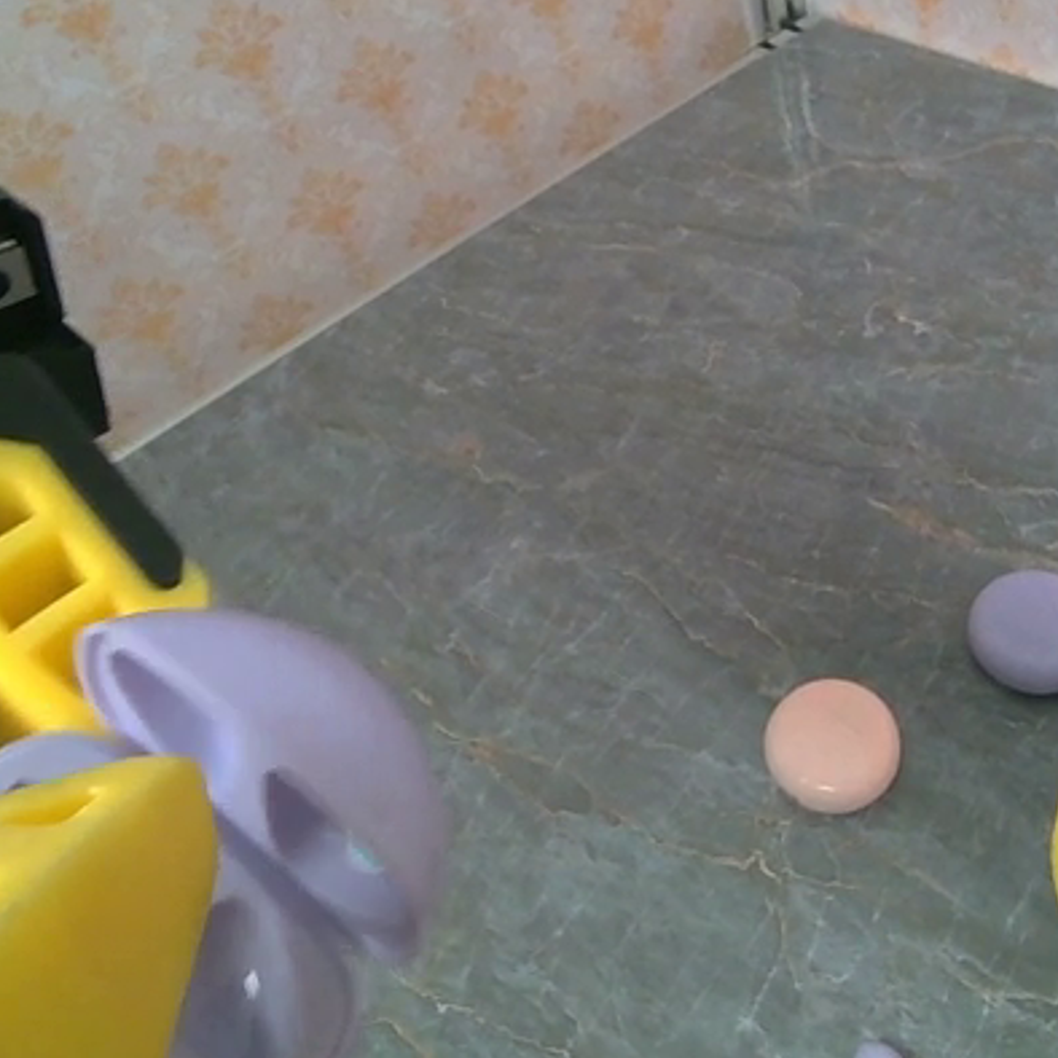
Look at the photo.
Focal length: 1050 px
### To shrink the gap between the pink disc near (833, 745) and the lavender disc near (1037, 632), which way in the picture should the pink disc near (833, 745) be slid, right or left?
Right.

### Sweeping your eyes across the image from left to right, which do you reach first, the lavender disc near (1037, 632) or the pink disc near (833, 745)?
The pink disc.

